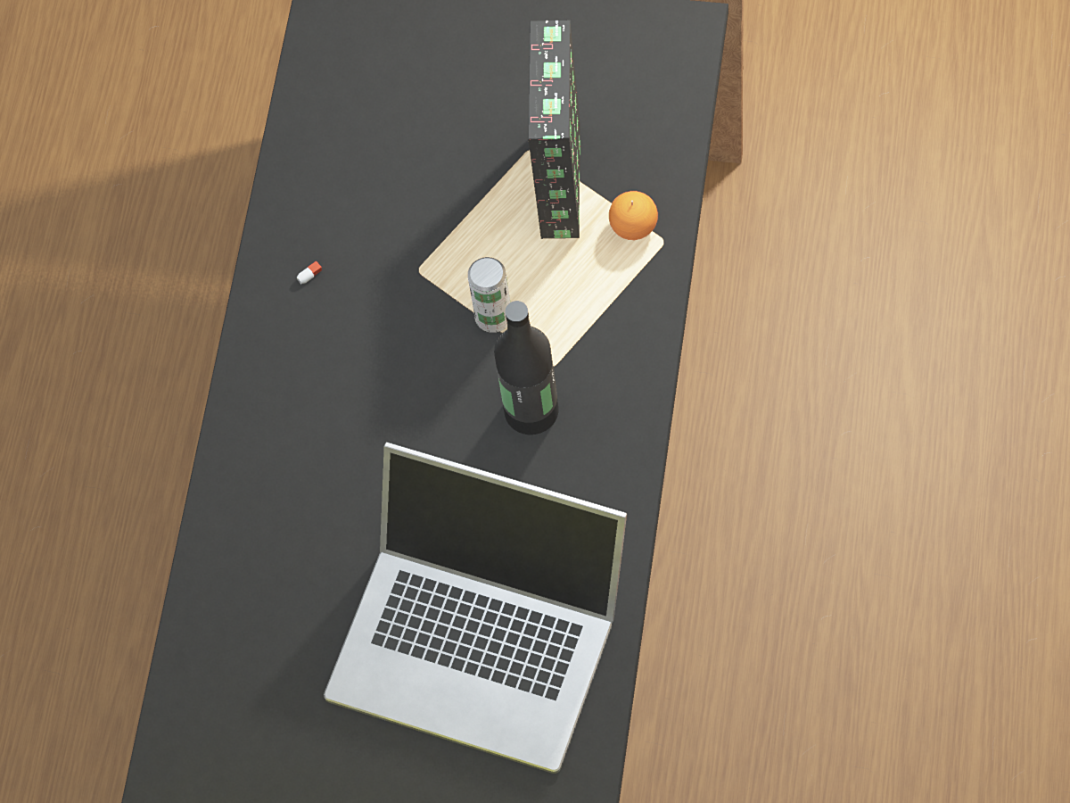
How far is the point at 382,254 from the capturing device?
13.741ft

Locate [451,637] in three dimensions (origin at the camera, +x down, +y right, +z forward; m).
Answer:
(0.315, -0.112, 3.916)

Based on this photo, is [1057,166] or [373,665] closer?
[373,665]

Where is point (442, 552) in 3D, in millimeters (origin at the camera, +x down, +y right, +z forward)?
(203, -124, 3934)

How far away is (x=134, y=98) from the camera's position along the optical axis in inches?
198.94

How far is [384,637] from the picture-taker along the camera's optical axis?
3.922m

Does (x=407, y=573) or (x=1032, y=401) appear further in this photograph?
(x=1032, y=401)

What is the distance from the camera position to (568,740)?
3845mm

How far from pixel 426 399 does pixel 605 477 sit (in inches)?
10.99

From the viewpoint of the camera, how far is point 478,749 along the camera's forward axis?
3.854 metres

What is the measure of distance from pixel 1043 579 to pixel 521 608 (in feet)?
3.395

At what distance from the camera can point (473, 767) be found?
3850 millimetres

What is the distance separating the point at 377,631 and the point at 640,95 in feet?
2.979

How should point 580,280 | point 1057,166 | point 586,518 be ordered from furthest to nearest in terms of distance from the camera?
point 1057,166 → point 580,280 → point 586,518

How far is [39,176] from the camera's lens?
4998 mm

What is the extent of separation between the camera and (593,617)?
154.20 inches

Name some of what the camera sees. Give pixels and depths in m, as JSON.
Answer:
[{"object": "box", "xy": [554, 128], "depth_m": 3.931}, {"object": "laptop", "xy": [481, 609], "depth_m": 3.931}]

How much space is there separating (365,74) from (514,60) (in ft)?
0.728
